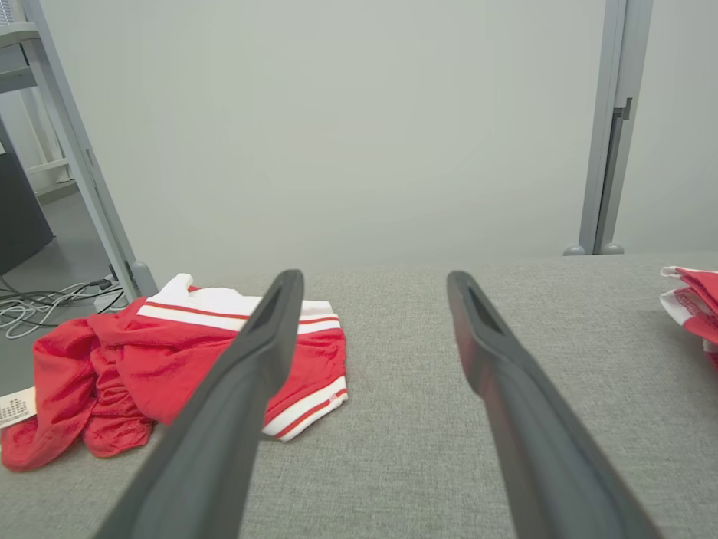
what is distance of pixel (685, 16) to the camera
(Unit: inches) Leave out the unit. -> 19.0
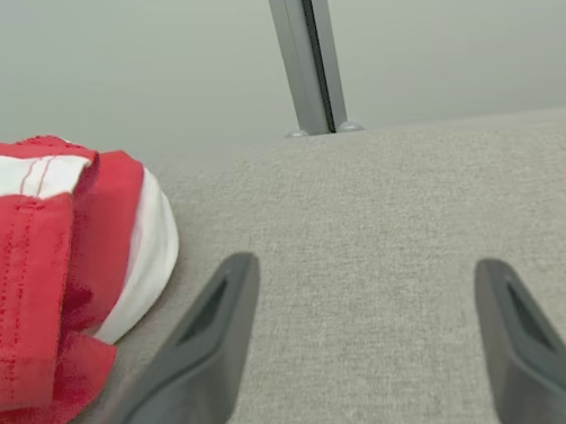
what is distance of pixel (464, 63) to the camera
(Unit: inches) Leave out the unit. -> 24.5
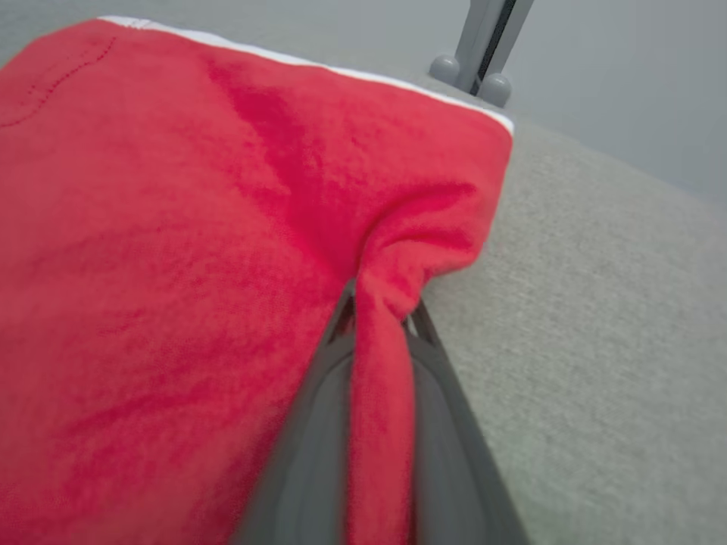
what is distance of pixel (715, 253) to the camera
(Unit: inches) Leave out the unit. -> 6.6
